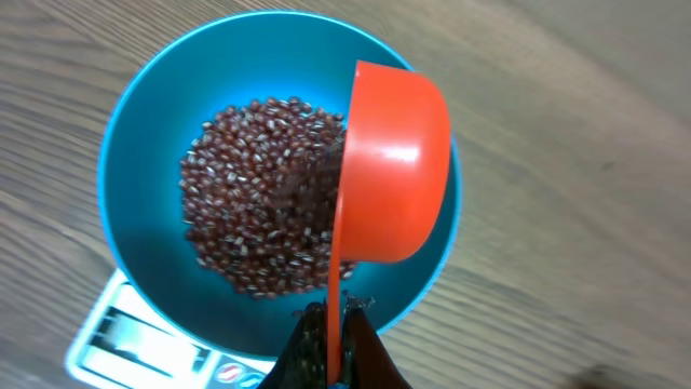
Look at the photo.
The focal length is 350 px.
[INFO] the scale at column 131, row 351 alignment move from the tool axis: Left: 12.7 cm / down: 10.2 cm
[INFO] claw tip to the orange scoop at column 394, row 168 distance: 4.4 cm
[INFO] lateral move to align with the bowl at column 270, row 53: Left: 4.1 cm
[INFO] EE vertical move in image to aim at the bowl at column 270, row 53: Up
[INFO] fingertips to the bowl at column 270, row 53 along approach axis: 13.6 cm
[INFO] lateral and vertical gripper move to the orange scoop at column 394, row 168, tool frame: Right: 1.5 cm / up: 3.7 cm
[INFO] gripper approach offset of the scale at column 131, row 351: 7.8 cm
